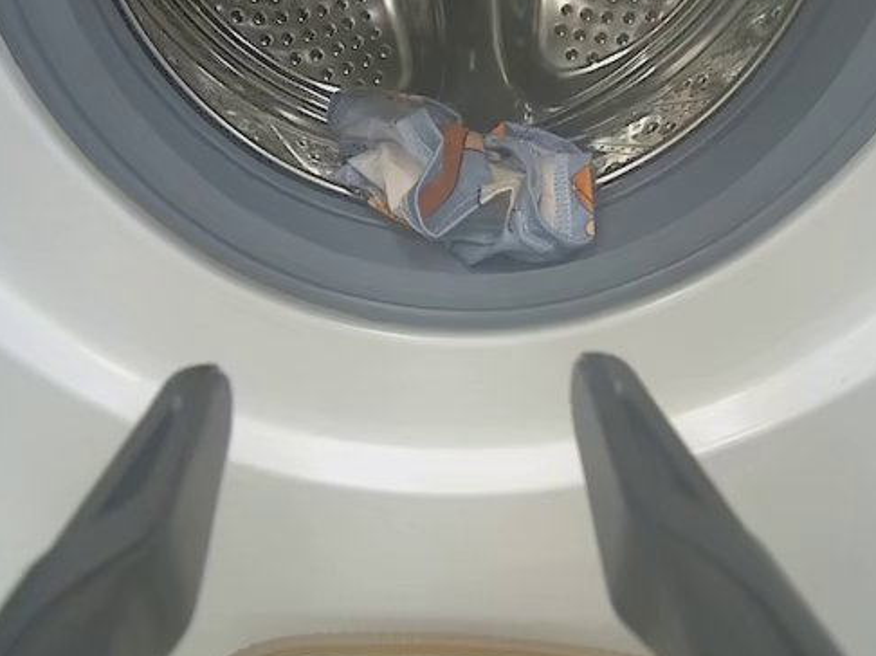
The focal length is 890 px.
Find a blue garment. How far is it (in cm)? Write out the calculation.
Pixel: (485, 188)
Endpoints: (345, 154), (594, 220)
Size in pixels = √((594 - 345)² + (220 - 154)²) = 258 px
Actual size ≈ 10.0 cm
Depth = focal length × actual size / size in pixels = 890 × 10.0 / 258 = 34.5 cm
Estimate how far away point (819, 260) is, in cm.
34.4
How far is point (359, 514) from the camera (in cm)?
39.6
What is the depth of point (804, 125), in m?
0.310
